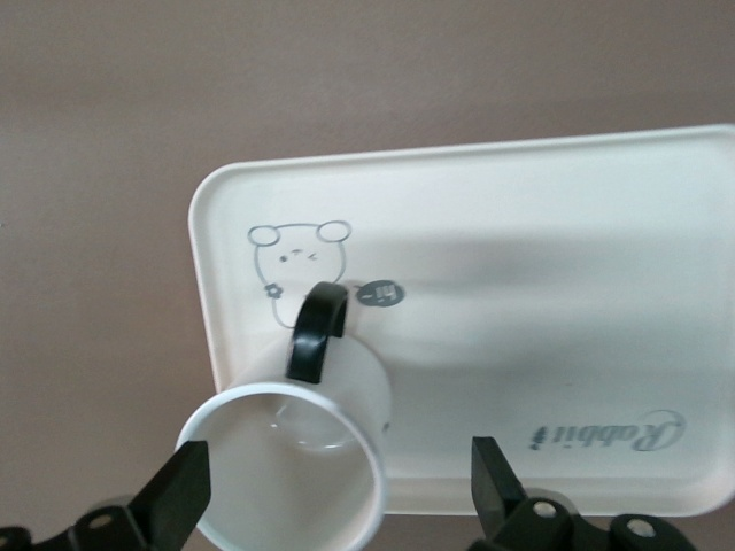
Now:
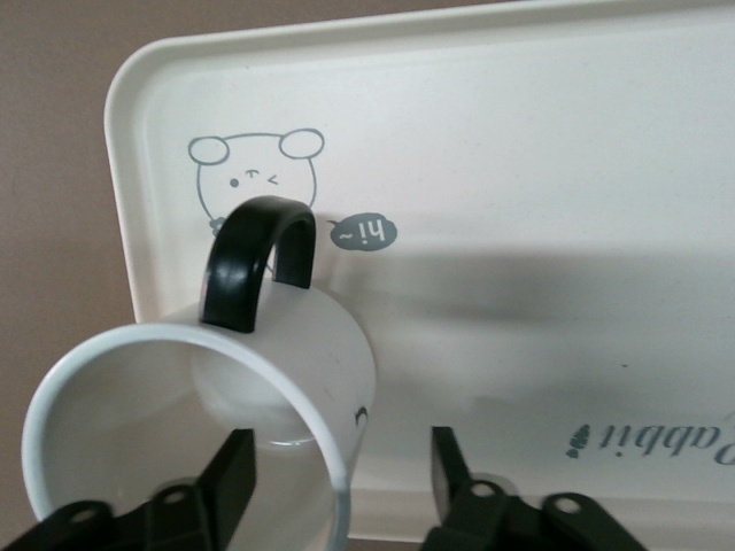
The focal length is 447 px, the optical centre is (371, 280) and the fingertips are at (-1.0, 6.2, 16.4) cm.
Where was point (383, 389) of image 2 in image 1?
[397, 405]
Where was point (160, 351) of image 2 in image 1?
[255, 399]
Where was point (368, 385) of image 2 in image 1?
[388, 405]
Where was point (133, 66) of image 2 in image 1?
[210, 180]
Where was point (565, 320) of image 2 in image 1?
[526, 354]
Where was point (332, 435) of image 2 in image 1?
[373, 449]
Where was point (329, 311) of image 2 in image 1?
[359, 354]
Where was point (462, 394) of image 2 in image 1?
[454, 406]
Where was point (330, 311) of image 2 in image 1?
[359, 354]
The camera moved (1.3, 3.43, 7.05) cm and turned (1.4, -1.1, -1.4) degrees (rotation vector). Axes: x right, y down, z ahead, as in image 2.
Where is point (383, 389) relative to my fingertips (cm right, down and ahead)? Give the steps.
Same point in image 1: (397, 405)
Lens distortion: small
With the camera's turn undone = (397, 405) rotated by (-1.4, 1.1, 1.4) degrees = (403, 418)
Disparity in y = 418 − 389 = 29 px
Pixels from centre = 418 − 280 = 138 px
Depth = (focal length × move down − pixels from centre × move ahead) ÷ disparity = (447 × 3.43 − 138 × 7.05) ÷ 29 = (1533.21 − 972.9) ÷ 29 = 560.31 ÷ 29 = 19.3 cm
Right of the camera = (x − centre x) × depth ÷ focal length = (383 − 371) × 19.3 ÷ 447 = 0.5 cm
Down from the camera = (y − centre y) × depth ÷ focal length = (389 − 280) × 19.3 ÷ 447 = 4.7 cm
From the fingertips = (right, down, depth) − fingertips = (0.5, 4.7, 19.3) − (-1.0, 6.2, 16.4) = (1.5, -1.5, 2.9) cm
Would closing now pinch that exact spot? no
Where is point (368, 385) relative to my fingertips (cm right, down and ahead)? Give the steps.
Same point in image 1: (388, 405)
Lens distortion: small
With the camera's turn undone = (388, 405) rotated by (-1.4, 1.1, 1.4) degrees = (394, 417)
Disparity in y = 417 − 385 = 32 px
Pixels from centre = 417 − 280 = 137 px
Depth = (focal length × move down − pixels from centre × move ahead) ÷ disparity = (447 × 3.43 − 137 × 7.05) ÷ 32 = (1533.21 − 965.85) ÷ 32 = 567.36 ÷ 32 = 17.7 cm
Right of the camera = (x − centre x) × depth ÷ focal length = (368 − 371) × 17.7 ÷ 447 = -0.1 cm
Down from the camera = (y − centre y) × depth ÷ focal length = (385 − 280) × 17.7 ÷ 447 = 4.2 cm
From the fingertips = (right, down, depth) − fingertips = (-0.1, 4.2, 17.7) − (-1.0, 6.2, 16.4) = (0.9, -2.0, 1.3) cm
Would closing now pinch that exact spot? no
